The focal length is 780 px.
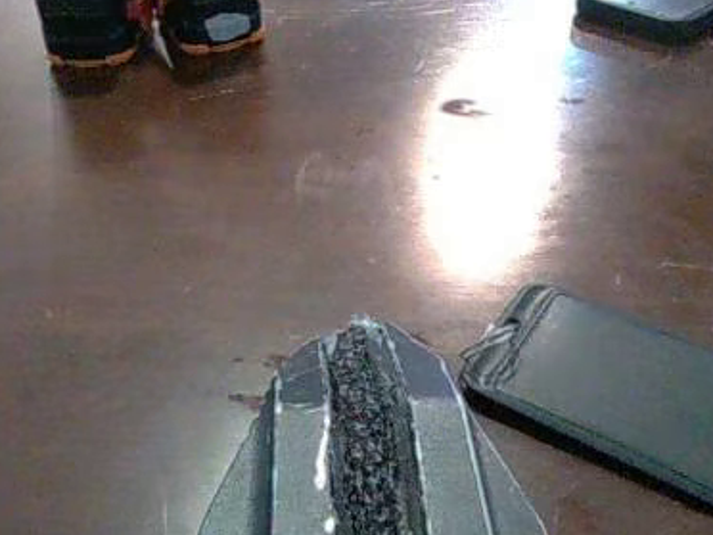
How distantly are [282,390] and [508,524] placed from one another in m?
0.031

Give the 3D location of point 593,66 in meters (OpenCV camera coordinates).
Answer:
(0.130, -0.112, 0.454)

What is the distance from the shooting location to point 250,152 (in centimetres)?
38.2

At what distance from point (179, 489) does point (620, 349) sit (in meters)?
0.154

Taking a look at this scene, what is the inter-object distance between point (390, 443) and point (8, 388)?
0.216 m

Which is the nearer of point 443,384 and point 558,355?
point 443,384

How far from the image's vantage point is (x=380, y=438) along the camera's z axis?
0.084 meters

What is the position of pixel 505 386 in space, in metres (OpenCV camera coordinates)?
(0.047, 0.039, 0.263)

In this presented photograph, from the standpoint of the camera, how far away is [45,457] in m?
0.236

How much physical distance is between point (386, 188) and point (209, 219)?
0.264 feet

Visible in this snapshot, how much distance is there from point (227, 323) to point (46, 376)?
67 millimetres

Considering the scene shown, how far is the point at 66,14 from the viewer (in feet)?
1.416

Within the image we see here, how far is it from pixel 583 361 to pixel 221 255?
14.3cm

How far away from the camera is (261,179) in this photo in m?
0.364

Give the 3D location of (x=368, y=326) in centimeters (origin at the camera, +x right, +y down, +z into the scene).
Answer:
(0.1, 0.8, 11.1)

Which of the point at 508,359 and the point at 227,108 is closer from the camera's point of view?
the point at 508,359

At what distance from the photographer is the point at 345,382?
94 mm

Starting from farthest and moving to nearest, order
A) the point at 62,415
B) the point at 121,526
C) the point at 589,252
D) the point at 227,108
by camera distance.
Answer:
the point at 227,108 > the point at 589,252 > the point at 62,415 > the point at 121,526

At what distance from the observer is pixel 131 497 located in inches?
8.89

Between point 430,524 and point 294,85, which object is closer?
point 430,524

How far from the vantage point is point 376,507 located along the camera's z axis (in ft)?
0.247

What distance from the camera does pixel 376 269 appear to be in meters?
0.312

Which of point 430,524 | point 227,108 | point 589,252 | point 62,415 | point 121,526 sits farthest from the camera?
point 227,108
